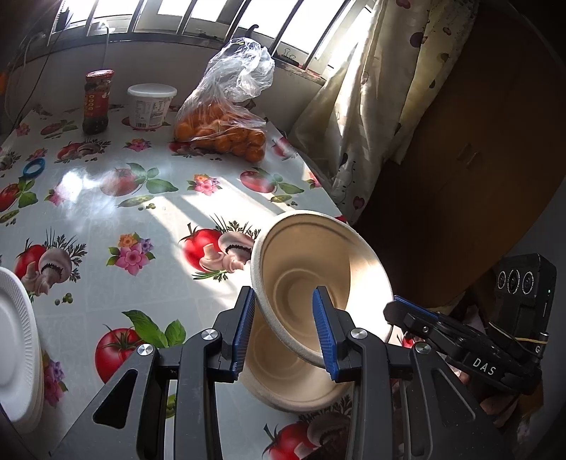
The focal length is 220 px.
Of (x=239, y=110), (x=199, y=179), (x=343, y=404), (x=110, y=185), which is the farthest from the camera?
(x=239, y=110)

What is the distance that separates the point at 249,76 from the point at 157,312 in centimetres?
36.0

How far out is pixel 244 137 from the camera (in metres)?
0.41

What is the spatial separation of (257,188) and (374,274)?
26.7 cm

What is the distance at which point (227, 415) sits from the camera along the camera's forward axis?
145mm

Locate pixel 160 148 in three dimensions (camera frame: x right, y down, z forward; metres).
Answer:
(-0.233, -0.171, 0.346)

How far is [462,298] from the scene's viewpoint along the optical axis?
759 millimetres

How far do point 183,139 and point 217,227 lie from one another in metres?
0.23

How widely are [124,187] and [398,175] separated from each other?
1021 millimetres

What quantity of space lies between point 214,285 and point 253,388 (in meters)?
0.13

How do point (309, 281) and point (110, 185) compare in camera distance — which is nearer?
point (309, 281)

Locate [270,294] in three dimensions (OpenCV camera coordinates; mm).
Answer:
(-8, 45, 167)

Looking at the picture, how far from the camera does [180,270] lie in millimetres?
224

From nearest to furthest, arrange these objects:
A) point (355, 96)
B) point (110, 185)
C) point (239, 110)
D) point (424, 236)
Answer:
point (110, 185), point (239, 110), point (355, 96), point (424, 236)

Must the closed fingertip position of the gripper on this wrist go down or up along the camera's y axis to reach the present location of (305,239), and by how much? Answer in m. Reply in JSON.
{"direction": "up", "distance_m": 0.034}

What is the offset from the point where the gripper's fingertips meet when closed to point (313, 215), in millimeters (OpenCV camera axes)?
(28, -54, 54)

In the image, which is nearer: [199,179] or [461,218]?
[199,179]

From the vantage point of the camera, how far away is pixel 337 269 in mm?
200

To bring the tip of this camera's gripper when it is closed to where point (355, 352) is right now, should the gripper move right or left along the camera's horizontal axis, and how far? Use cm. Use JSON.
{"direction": "right", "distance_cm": 2.9}

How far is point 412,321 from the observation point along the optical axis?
0.441 ft

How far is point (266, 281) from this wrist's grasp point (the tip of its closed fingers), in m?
0.04

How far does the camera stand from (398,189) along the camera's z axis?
2.914 ft

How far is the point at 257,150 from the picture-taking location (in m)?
0.42

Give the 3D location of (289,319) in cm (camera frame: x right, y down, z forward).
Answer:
(0.6, 6.5, 16.4)

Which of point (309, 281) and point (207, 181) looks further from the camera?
point (207, 181)

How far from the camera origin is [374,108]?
497 millimetres

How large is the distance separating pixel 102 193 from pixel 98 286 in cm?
14.7
